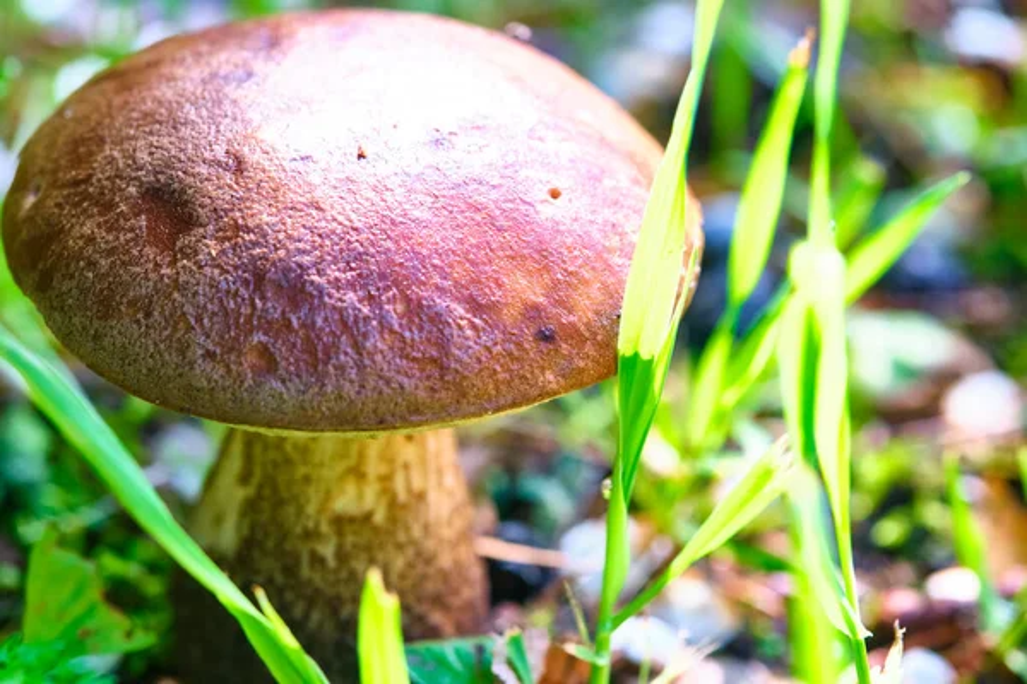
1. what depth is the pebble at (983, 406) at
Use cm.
about 33.3 centimetres
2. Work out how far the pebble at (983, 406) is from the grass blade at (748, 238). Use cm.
about 10.4 centimetres
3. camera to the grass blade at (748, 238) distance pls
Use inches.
about 9.9 inches
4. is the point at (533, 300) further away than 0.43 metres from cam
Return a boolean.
false
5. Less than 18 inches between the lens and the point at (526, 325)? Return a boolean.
true
